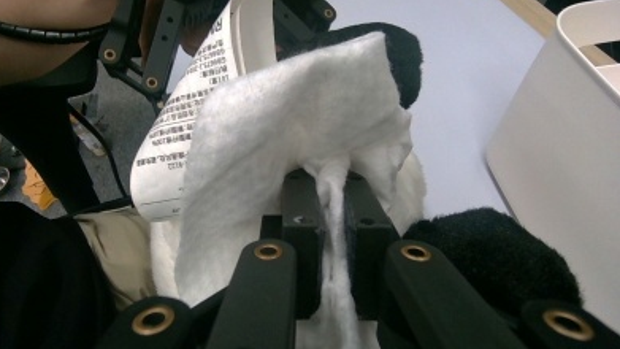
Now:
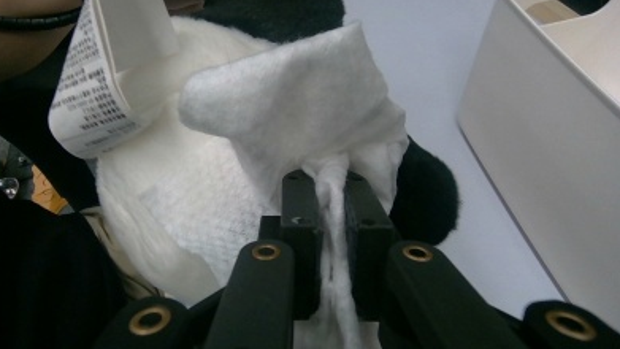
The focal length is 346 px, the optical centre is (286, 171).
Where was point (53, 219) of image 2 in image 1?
[45, 225]
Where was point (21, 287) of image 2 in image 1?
[4, 302]
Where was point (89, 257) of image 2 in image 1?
[81, 269]
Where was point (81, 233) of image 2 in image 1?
[74, 242]
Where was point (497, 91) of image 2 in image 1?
[536, 134]
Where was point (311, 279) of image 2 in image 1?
on the gripper
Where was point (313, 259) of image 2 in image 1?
on the gripper
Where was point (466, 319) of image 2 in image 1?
on the gripper
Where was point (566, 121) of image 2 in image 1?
out of view
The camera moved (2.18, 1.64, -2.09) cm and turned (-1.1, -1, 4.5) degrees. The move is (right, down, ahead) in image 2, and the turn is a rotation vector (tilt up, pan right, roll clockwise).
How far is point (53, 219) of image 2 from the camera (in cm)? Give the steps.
Match in image 1: (45, 225)
Lens distortion: small
With the camera's turn undone = (45, 225) rotated by (1.1, 1, -4.5) degrees = (59, 236)
Disparity in y = 236 - 219 = 17 px
Pixels from centre = 236 - 171 = 65 px
Depth = (focal length · move down - pixels from centre · move ahead) / disparity = (346 · 1.64 - 65 · (-2.09)) / 17 = (567.44 - (-135.85)) / 17 = 703.29 / 17 = 41.4 cm
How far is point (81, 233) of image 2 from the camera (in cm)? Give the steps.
Match in image 1: (74, 242)
Lens distortion: small
With the camera's turn undone = (74, 242) rotated by (1.1, 1, -4.5) degrees = (89, 250)
Disparity in y = 250 - 233 = 17 px
Pixels from centre = 250 - 171 = 79 px
Depth = (focal length · move down - pixels from centre · move ahead) / disparity = (346 · 1.64 - 79 · (-2.09)) / 17 = (567.44 - (-165.11)) / 17 = 732.55 / 17 = 43.1 cm
